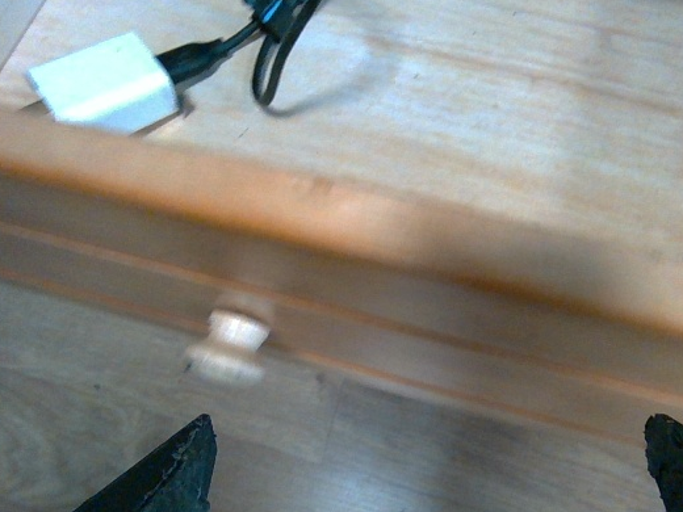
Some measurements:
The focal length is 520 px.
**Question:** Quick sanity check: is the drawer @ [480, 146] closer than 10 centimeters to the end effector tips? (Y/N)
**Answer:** N

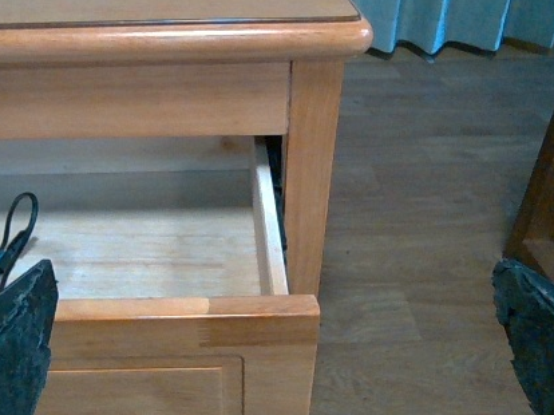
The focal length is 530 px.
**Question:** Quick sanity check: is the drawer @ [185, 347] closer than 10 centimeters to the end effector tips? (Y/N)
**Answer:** N

